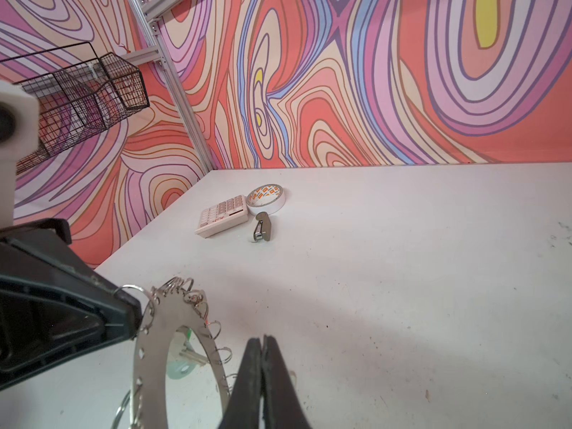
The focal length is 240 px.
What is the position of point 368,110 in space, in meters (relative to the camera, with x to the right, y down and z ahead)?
(0.178, -0.217, 0.559)

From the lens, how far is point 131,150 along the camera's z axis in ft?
2.135

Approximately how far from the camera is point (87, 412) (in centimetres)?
28.7

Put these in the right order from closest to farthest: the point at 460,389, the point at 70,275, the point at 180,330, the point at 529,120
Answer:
1. the point at 70,275
2. the point at 180,330
3. the point at 460,389
4. the point at 529,120

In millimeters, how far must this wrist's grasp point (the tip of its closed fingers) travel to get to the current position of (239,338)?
258

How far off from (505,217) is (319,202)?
28.1 centimetres

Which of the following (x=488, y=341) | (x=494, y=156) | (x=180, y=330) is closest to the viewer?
(x=180, y=330)

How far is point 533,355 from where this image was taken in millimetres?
249

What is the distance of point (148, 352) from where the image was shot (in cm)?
11.0

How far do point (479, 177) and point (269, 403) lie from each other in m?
0.533

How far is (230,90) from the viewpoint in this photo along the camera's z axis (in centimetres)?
68.5

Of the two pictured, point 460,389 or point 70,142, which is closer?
point 460,389

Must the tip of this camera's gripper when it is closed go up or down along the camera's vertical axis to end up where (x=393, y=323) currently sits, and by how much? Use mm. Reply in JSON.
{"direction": "down", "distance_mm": 68}

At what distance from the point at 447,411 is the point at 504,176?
382 millimetres

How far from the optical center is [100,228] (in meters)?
0.594

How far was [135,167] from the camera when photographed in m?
0.663

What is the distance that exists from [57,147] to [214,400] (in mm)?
596

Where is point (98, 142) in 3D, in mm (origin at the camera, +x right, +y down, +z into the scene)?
(-496, -179, 579)

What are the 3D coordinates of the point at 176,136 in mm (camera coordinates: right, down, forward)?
(-373, -245, 769)

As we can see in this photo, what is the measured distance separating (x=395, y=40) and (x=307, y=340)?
511 mm

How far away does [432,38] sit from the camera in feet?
1.476

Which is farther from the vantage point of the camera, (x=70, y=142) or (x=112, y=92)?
(x=112, y=92)

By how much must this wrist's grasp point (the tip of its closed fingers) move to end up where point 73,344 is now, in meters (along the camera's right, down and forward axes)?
(-0.089, 0.008, 0.010)

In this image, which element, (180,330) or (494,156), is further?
(494,156)

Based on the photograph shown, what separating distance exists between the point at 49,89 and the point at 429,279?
0.784 m

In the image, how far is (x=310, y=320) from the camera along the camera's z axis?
0.320 meters

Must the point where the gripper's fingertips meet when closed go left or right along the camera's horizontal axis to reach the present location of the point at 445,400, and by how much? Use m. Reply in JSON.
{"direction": "right", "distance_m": 0.154}
